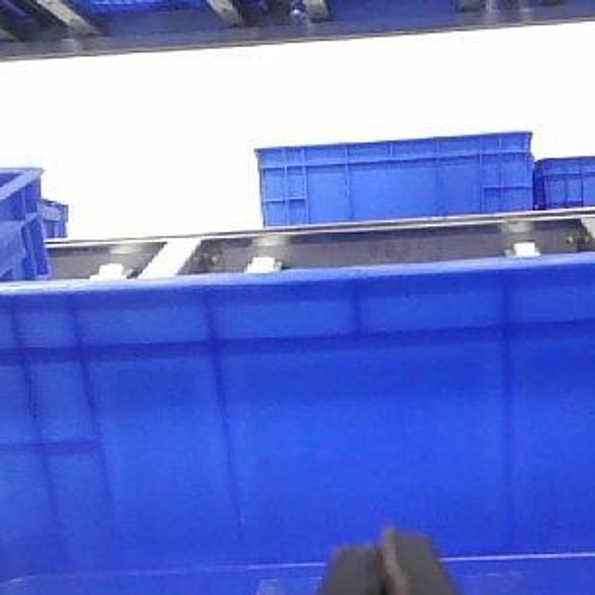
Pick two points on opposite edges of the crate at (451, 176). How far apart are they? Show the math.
Physical span ≈ 42.6 cm
Opposite edges: (260, 187), (530, 170)
Span in the image = √((530 − 260)² + (187 − 170)²) = 271 px
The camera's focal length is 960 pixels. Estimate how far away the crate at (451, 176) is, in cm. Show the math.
Distance = focal length × physical span ÷ span in the image = 960 × 42.6 ÷ 271 = 150.9 cm
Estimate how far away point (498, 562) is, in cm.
49.2
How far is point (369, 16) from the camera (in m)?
2.023
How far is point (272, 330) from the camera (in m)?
0.453
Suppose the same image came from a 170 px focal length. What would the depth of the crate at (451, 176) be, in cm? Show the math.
Distance = focal length × physical span ÷ span in the image = 170 × 42.6 ÷ 271 = 26.7 cm
